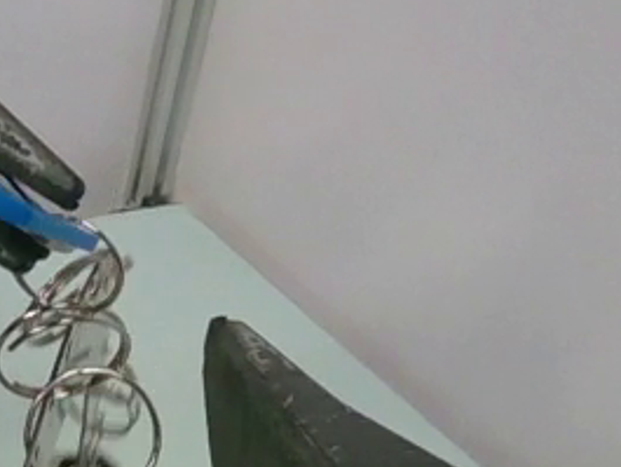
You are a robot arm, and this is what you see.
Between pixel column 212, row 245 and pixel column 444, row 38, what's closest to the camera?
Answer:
pixel column 444, row 38
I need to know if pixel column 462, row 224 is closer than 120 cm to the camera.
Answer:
yes
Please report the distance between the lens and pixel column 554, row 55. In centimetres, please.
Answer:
~63.7 cm
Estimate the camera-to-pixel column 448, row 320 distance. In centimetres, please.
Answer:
~71.9 cm
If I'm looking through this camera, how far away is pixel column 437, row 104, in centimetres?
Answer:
~70.3 cm
